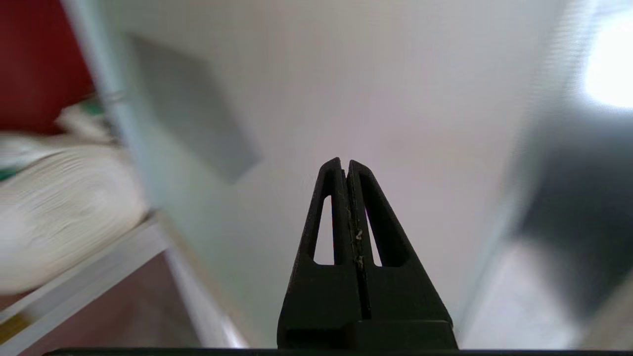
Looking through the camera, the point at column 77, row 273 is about 55.7 centimetres away.
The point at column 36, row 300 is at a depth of 51.1 centimetres.
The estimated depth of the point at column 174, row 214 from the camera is 59.6 centimetres.
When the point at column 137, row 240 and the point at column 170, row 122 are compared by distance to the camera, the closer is the point at column 170, row 122.
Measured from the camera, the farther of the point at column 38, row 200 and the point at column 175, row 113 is the point at column 38, row 200.
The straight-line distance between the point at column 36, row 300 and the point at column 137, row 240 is 17.2 centimetres.
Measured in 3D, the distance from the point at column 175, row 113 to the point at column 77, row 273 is 36.7 centimetres.
